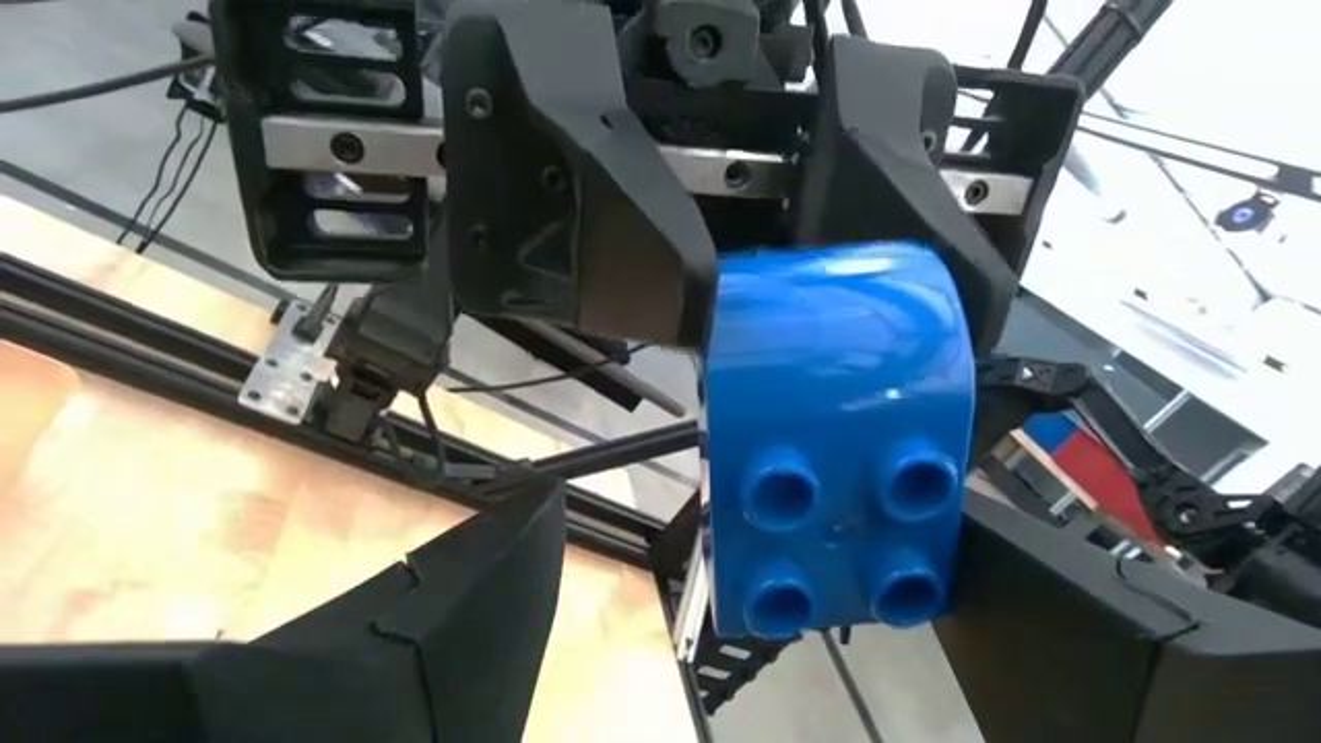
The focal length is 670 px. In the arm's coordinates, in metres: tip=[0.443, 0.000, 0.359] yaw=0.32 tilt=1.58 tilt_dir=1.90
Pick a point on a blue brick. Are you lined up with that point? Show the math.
Blue brick: pixel (836, 374)
Where the gripper would land if lowered vertically: (727, 495)
Error right in the image ≈ -0.007 m (as if seen from straight overhead; perspective puts the point's pixel right of the landing spot)
Error up in the image ≈ -0.022 m (as if seen from straight overhead; perspective puts the point's pixel above the landing spot)
Image right, in the arm's axes = (cos(yaw), sin(yaw)) = (cos(0.32), sin(0.32)) = (0.949, 0.315)
Image up, in the arm's axes = (-sin(yaw), cos(yaw)) = (-0.315, 0.949)
Move = error right * image right + error up * image up = -0.007 * (0.949, 0.315) + (-0.022) * (-0.315, 0.949) = (0.000, -0.023) m
New position = tip + move = (0.443, 0.000) + (0.000, -0.023) = (0.443, -0.023) m
Length of the move = sqrt(0.000^2 + (-0.023)^2) = 0.023 m
Lined up (within 0.02 m)? 0.023 >= 0.02, so no
